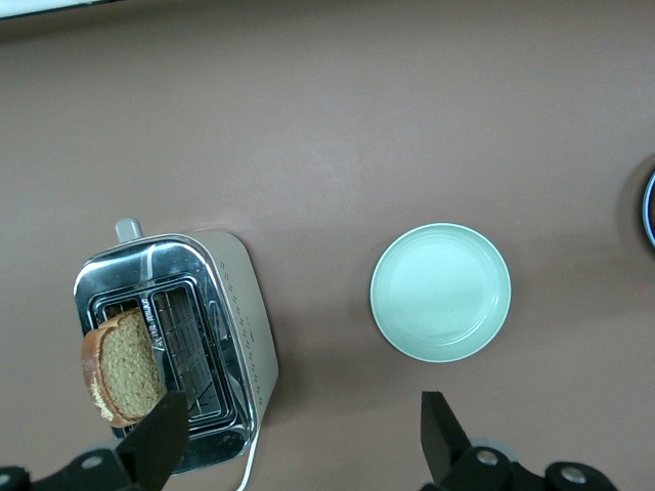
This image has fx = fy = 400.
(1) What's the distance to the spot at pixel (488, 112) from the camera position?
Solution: approx. 56.1 cm
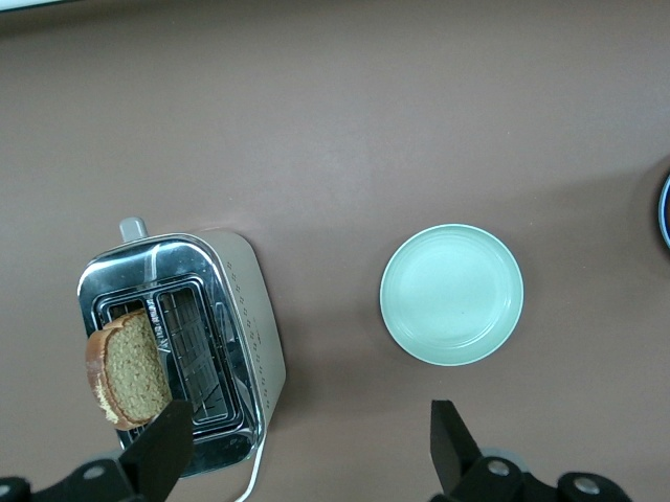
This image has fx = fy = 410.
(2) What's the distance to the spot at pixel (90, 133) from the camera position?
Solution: approx. 56.8 cm
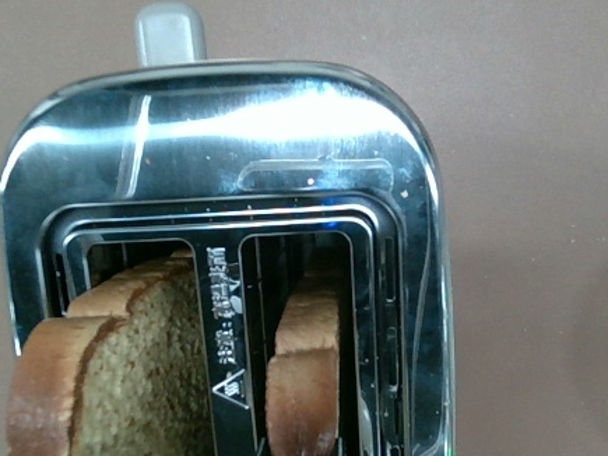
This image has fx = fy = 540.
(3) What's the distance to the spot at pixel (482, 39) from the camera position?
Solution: approx. 33.7 cm
